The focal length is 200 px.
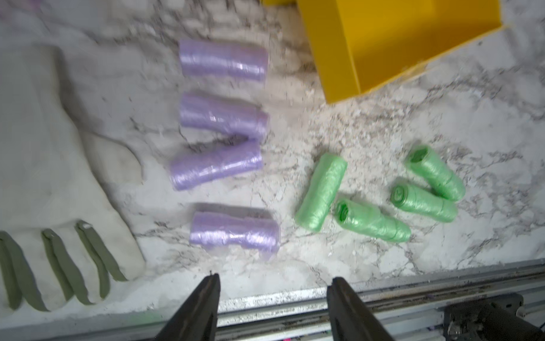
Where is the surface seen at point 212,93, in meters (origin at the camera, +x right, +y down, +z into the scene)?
(-0.077, -0.093, 0.257)

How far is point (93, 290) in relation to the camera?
223mm

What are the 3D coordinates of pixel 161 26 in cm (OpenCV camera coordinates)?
(-13.4, -16.2, 24.1)

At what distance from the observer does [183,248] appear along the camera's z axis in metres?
0.25

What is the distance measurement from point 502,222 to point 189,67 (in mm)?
604

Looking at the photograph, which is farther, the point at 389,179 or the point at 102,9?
the point at 389,179

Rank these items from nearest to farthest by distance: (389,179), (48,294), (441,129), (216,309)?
(216,309) < (48,294) < (389,179) < (441,129)

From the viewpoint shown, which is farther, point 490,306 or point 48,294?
point 490,306

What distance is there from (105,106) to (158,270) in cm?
19.2

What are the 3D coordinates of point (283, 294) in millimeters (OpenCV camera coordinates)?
(15, 166, 286)

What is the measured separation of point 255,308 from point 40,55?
0.38 m

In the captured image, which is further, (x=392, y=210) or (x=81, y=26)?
(x=392, y=210)

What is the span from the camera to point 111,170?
229mm

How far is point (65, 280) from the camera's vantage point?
0.21m

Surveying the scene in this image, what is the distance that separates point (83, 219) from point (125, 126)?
105 mm

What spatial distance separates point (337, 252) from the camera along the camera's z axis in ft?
1.00

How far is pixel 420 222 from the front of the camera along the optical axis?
34.2 centimetres

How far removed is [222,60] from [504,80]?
0.52 m

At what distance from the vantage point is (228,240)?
0.23 m

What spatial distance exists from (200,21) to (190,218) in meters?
0.23

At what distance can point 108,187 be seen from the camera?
9.07 inches

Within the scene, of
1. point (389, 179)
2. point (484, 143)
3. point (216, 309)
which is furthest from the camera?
point (484, 143)

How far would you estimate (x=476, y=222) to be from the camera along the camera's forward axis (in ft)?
1.23
